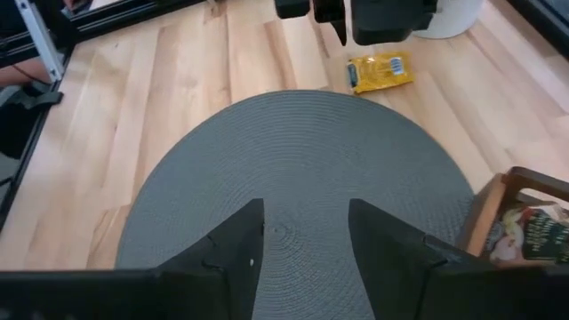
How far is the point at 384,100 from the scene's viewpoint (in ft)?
1.125

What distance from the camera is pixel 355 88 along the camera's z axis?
14.08 inches

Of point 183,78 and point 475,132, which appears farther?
point 183,78

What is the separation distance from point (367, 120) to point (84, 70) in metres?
0.527

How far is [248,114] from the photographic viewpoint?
0.378m

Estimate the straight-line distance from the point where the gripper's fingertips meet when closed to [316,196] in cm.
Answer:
19.4

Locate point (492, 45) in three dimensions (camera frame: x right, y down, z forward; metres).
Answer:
(0.256, -0.140, 0.345)

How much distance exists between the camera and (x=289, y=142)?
342 millimetres

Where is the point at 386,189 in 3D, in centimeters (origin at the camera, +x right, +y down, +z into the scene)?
(10.4, 2.8, 28.7)

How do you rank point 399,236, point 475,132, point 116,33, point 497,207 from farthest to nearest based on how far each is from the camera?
point 116,33, point 475,132, point 497,207, point 399,236

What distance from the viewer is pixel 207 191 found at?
33.4cm

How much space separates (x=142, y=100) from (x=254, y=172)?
0.811 feet

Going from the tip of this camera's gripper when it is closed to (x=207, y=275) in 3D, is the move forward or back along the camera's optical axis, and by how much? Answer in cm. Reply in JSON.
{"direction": "back", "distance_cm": 5.7}

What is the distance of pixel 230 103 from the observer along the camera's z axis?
40.1 cm

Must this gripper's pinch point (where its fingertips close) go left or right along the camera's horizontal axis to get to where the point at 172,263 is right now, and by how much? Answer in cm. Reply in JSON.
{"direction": "left", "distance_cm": 3.4}

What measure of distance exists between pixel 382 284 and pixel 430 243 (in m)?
0.020

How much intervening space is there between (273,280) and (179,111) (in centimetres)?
27.5

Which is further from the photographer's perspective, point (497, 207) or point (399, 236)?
point (497, 207)

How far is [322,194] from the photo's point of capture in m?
0.300

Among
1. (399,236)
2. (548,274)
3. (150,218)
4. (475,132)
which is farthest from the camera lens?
(150,218)

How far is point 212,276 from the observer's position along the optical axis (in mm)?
52

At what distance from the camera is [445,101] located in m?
0.322

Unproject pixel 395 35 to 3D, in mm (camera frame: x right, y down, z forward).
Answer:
(87, -97, 220)

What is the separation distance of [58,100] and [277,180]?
1.461 feet

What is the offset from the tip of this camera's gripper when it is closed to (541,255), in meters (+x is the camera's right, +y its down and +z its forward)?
(0.152, 0.040, 0.069)

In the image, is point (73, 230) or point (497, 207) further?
point (73, 230)
